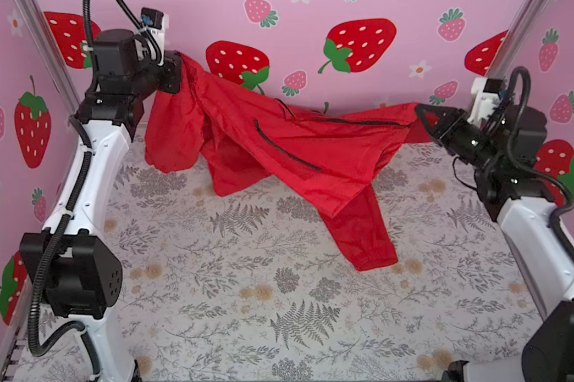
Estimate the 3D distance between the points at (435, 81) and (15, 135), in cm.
110.8
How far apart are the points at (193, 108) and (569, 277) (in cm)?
64.3
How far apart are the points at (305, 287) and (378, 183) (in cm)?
37.0
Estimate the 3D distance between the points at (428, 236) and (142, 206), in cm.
73.2
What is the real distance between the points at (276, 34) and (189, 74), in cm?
32.2
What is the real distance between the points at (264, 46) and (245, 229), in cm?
48.3
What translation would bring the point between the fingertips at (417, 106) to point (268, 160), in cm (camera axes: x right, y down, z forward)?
-29.2, 10.6, -7.4
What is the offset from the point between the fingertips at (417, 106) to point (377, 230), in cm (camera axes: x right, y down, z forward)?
-2.2, 27.3, 18.4
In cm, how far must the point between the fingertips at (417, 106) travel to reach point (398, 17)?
35.5
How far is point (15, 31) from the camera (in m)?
0.919
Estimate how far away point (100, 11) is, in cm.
98.7
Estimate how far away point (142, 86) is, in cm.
68.1
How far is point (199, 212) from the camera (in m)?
1.039
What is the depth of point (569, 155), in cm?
86.1
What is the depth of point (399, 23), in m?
1.026
